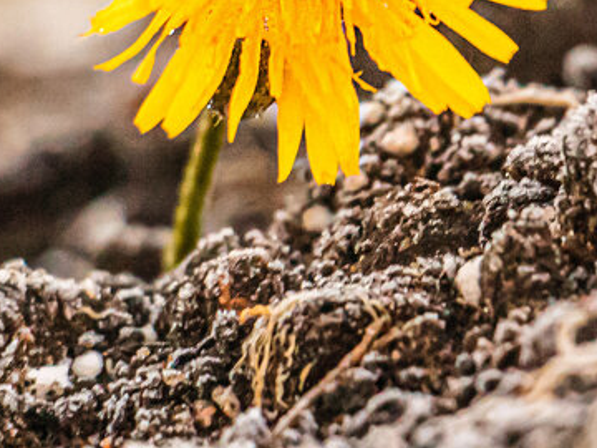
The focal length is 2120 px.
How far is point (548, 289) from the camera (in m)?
0.13
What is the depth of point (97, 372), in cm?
13.5
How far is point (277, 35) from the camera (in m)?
0.14
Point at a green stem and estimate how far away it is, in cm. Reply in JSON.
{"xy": [194, 189], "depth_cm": 15.6}
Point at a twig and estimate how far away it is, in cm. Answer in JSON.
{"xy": [335, 372], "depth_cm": 12.5}
